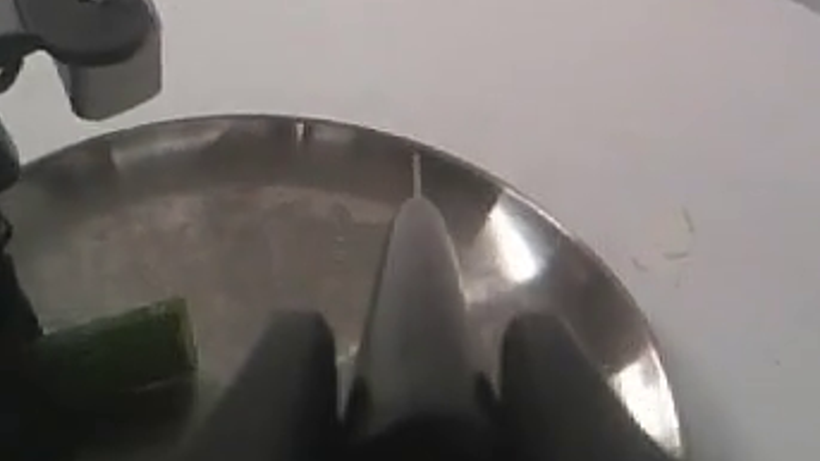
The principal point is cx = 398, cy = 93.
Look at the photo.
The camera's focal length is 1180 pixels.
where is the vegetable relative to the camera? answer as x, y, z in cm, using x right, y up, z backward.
(-8.2, -7.9, -35.8)

